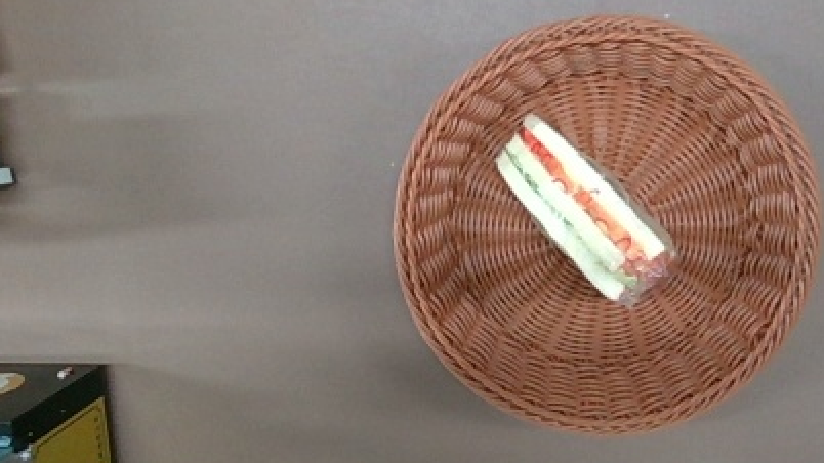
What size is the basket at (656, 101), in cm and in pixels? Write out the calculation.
Actual size ≈ 28.9 cm
Opposite edges: (396, 225), (818, 225)
Size in the image = 818 - 396 = 422 px
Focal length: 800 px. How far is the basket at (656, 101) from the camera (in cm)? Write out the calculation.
Depth = focal length · actual size / size in the image = 800 · 28.9 / 422 = 54.8 cm
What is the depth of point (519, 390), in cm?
58.2
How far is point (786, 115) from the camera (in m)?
0.52
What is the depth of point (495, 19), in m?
0.58
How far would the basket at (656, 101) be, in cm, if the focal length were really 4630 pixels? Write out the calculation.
Depth = focal length · actual size / size in the image = 4630 · 28.9 / 422 = 317.1 cm
